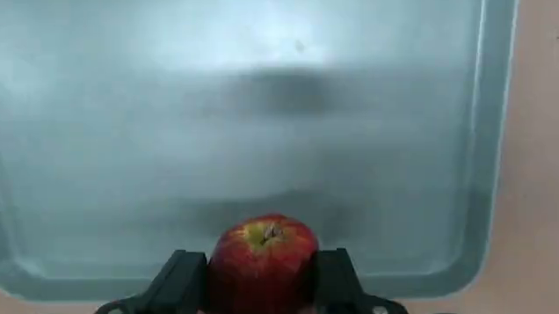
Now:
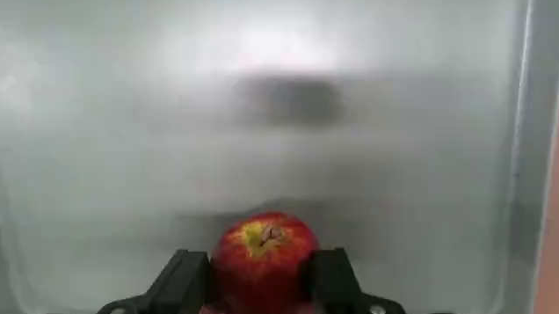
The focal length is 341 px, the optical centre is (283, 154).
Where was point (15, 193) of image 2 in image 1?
[9, 151]
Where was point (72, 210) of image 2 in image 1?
[64, 167]
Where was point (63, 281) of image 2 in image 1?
[57, 236]
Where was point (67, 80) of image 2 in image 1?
[57, 42]
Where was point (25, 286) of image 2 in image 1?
[21, 240]
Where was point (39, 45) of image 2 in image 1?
[30, 7]
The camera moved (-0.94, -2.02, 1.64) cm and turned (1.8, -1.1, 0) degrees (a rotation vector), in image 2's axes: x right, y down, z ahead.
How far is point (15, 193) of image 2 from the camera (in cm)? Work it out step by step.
In image 1: (9, 151)
Lens distortion: small
Corrected for the turn = (9, 151) rotated by (-1.8, 1.1, 0) degrees = (20, 162)
Shift in y = 162 - 193 = -31 px
Pixels from centre = 162 - 154 = 8 px
Depth = (focal length * move down - pixels from centre * move ahead) / shift = (341 * (-2.02) - 8 * 1.64) / (-31) = (-688.82 - 13.12) / (-31) = -701.94 / (-31) = 22.6 cm
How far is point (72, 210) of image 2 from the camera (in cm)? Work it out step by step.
In image 1: (64, 167)
Lens distortion: small
Corrected for the turn = (64, 167) rotated by (-1.8, 1.1, 0) degrees = (73, 178)
Shift in y = 178 - 210 = -32 px
Pixels from centre = 178 - 154 = 24 px
Depth = (focal length * move down - pixels from centre * move ahead) / shift = (341 * (-2.02) - 24 * 1.64) / (-32) = (-688.82 - 39.36) / (-32) = -728.18 / (-32) = 22.8 cm
